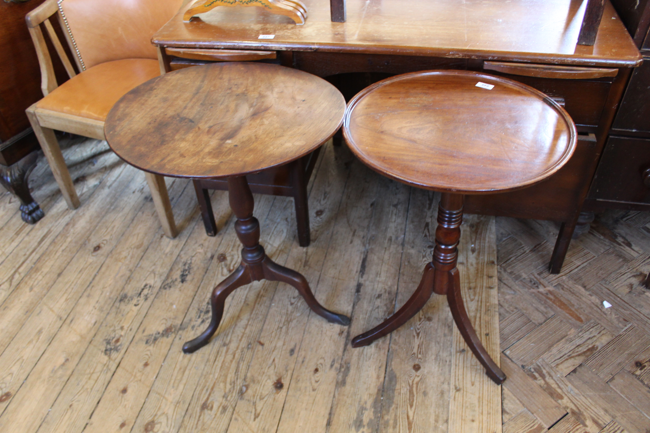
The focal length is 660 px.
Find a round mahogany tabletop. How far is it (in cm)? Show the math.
Location: (223, 119)
Edges: (106, 132), (344, 107)
Apparent size = √((344 − 106)² + (132 − 107)²) = 239 px
Physical size ≈ 57.6 cm
Distance from the camera = focal length × physical size ÷ apparent size = 660 × 57.6 ÷ 239 = 159.1 cm
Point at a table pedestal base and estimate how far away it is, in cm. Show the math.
Location: (440, 285)
Edges: (445, 193), (488, 376)
Apparent size = √((488 − 445)² + (376 − 193)²) = 188 px
Physical size ≈ 50.8 cm
Distance from the camera = focal length × physical size ÷ apparent size = 660 × 50.8 ÷ 188 = 178.3 cm
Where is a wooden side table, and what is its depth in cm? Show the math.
Location: (455, 161)
Edges: (468, 73), (489, 374)
Apparent size = √((489 − 468)² + (374 − 73)²) = 302 px
Physical size ≈ 70.8 cm
Distance from the camera = focal length × physical size ÷ apparent size = 660 × 70.8 ÷ 302 = 154.7 cm
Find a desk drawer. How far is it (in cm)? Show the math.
Location: (565, 86)
Edges: (485, 62), (605, 99)
Apparent size = √((605 − 485)² + (99 − 62)²) = 126 px
Physical size ≈ 32.8 cm
Distance from the camera = focal length × physical size ÷ apparent size = 660 × 32.8 ÷ 126 = 171.8 cm
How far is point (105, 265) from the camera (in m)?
2.180
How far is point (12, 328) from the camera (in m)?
1.987
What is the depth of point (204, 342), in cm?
190.9
